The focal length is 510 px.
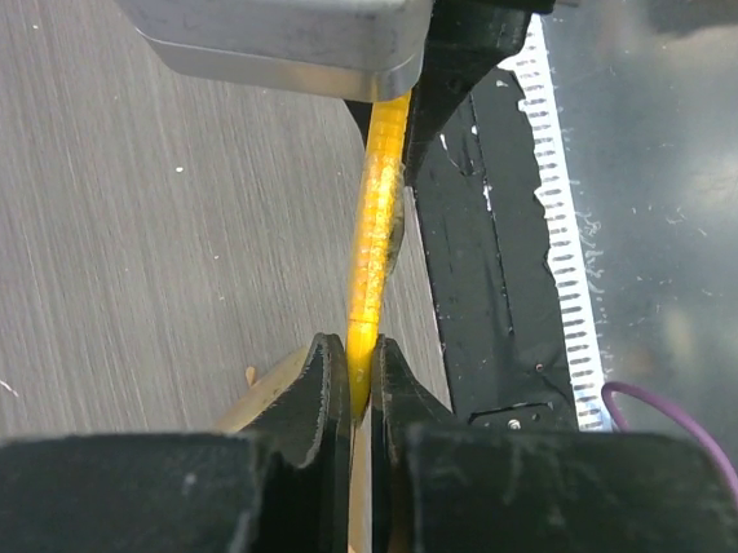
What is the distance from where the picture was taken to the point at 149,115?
0.430 metres

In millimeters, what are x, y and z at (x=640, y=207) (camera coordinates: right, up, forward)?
(226, 58, 421)

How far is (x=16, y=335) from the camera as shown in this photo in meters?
0.432

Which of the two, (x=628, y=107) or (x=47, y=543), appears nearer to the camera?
(x=47, y=543)

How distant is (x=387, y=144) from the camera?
5.32 inches

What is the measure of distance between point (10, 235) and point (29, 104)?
0.114 metres

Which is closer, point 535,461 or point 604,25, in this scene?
point 535,461

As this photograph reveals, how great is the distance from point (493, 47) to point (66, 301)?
1.418 ft

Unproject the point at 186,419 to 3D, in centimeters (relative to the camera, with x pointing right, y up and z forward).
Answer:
(-15.6, -12.2, 43.0)

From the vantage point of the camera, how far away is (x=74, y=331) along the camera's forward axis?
432 mm

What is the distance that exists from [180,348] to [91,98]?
226 millimetres

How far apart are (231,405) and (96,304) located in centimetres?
14.5

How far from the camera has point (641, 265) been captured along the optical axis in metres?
0.420

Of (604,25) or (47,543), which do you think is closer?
(47,543)

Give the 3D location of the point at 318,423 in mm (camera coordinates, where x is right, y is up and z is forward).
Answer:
(-8, -24, 84)

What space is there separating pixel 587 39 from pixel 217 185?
13.09 inches

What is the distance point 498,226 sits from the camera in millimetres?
422

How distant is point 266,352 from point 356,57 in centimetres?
38.4

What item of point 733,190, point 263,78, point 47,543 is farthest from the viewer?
point 733,190

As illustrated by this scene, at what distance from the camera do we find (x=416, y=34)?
6.4 cm

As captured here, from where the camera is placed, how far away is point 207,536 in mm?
32

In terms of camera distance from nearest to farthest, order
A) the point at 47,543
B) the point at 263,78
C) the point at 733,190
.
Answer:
1. the point at 47,543
2. the point at 263,78
3. the point at 733,190

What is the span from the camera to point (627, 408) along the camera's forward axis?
0.421 metres
